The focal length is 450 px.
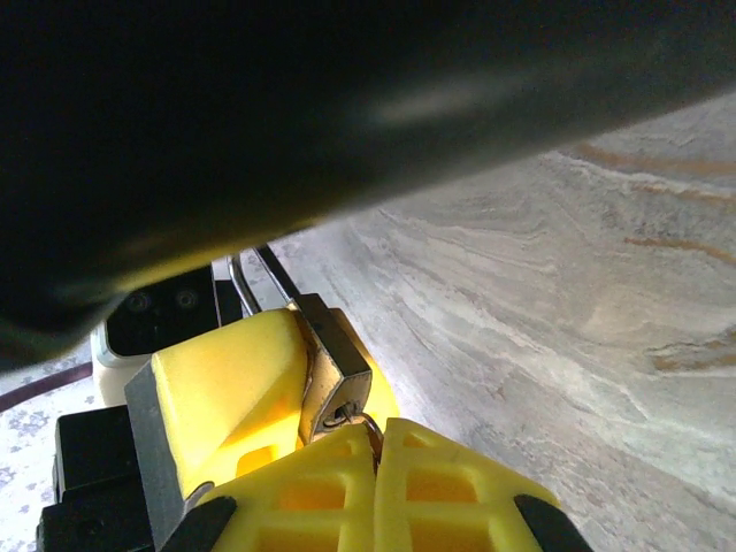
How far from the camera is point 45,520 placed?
0.12 metres

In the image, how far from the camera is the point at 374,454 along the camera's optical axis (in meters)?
0.08

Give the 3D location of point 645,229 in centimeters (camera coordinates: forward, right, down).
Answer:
(7.0, 4.3, -0.7)

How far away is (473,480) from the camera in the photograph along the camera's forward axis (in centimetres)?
6.9

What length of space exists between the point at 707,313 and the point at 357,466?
0.06 meters

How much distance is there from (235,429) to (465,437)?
0.399ft

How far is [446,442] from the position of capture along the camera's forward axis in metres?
0.08

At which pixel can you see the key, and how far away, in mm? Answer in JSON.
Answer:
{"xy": [345, 414], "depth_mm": 102}

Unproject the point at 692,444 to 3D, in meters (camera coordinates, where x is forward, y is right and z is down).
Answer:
(0.075, 0.055, 0.028)

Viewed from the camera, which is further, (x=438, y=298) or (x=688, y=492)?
(x=438, y=298)

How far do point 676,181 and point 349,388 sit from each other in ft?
0.22

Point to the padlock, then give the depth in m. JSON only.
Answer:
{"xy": [334, 365], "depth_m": 0.092}

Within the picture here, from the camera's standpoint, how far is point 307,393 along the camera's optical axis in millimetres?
99

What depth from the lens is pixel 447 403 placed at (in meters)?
0.19

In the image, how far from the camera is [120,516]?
4.98 inches

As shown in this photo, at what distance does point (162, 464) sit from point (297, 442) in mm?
30

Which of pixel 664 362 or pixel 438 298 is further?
pixel 438 298

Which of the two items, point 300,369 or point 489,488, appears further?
point 300,369

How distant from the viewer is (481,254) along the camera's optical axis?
121 mm
